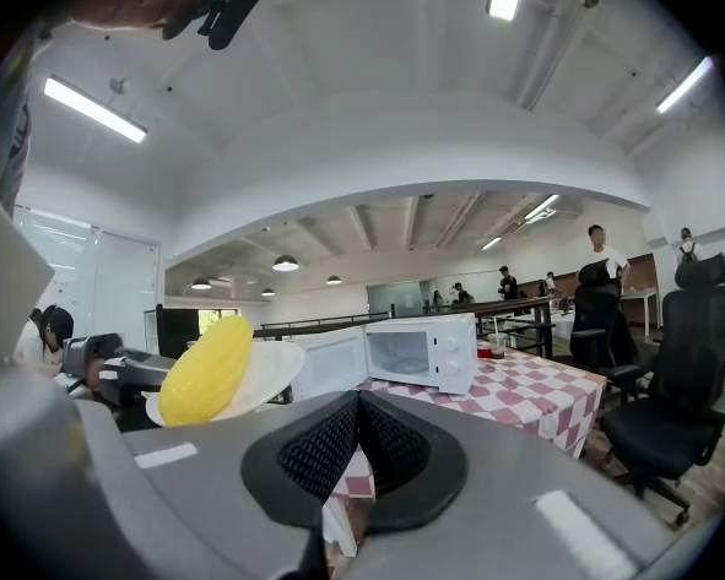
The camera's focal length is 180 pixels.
depth of the microwave: 0.65 metres
